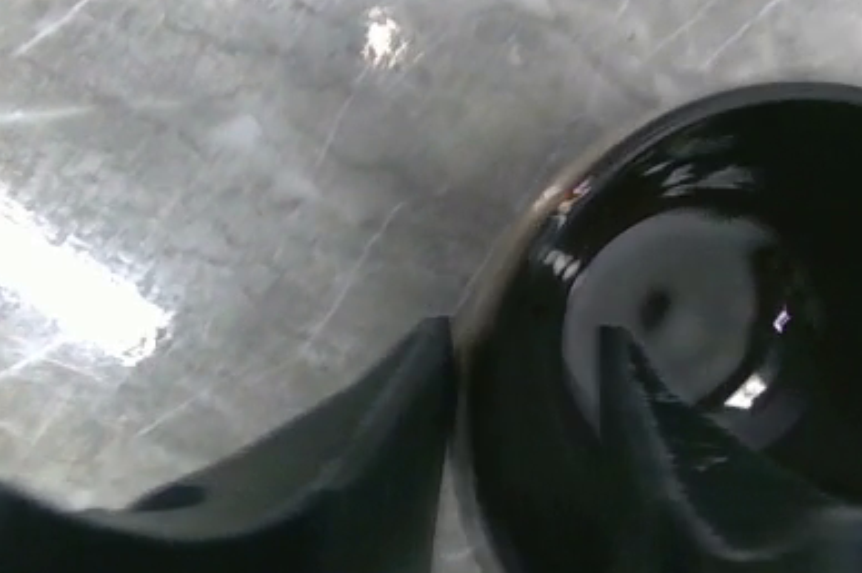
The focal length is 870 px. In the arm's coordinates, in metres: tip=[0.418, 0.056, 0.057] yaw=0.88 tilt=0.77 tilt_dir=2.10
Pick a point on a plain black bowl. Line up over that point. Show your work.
Plain black bowl: at (814, 256)
Going straight down, the gripper lands at: (471, 286)
Error right in the image ≈ 0.068 m
Error up in the image ≈ 0.008 m
Image right, in the arm's axes = (cos(yaw), sin(yaw)) = (cos(0.88), sin(0.88)) = (0.637, 0.771)
Image up, in the arm's axes = (-sin(yaw), cos(yaw)) = (-0.771, 0.637)
Move = error right * image right + error up * image up = 0.068 * (0.637, 0.771) + 0.008 * (-0.771, 0.637) = (0.037, 0.058) m
Goal = tip + move = (0.418, 0.056) + (0.037, 0.058) = (0.455, 0.114) m
Distance to move = sqrt(0.037^2 + 0.058^2) = 0.069 m
Lined up before moving (within 0.02 m)? 0.069 >= 0.02, so no
